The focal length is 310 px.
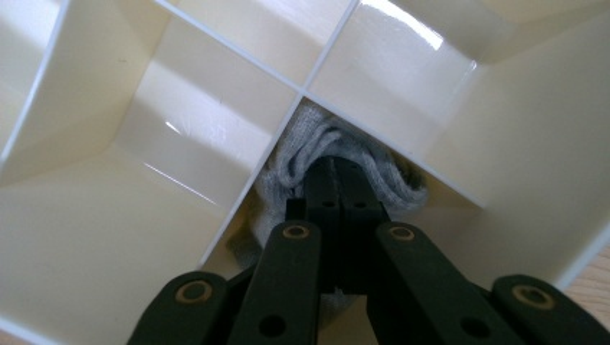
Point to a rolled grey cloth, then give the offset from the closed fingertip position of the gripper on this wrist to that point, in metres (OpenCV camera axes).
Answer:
(317,141), offset (-0.005, -0.016, -0.015)

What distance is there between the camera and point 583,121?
0.070 meters

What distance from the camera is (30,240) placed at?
0.246ft

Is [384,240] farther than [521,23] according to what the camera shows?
No

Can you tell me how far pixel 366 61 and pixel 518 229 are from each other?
0.078m

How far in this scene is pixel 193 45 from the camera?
11.7 cm

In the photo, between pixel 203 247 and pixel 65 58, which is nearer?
pixel 65 58

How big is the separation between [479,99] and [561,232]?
66mm

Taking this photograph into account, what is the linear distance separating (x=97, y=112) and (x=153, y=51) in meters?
0.031

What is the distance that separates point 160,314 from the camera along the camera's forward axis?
51 mm

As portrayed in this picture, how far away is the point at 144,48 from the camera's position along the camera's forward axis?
0.363 ft

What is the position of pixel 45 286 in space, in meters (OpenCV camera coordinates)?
(-0.056, 0.025, 0.067)

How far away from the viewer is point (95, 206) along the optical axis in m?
0.098

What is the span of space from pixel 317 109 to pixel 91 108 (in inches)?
2.87

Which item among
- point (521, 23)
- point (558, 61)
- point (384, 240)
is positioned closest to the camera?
point (384, 240)

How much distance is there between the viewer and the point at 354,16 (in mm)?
115

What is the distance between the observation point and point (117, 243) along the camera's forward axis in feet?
0.296

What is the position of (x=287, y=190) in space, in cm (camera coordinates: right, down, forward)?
(-0.6, 0.6, 10.0)
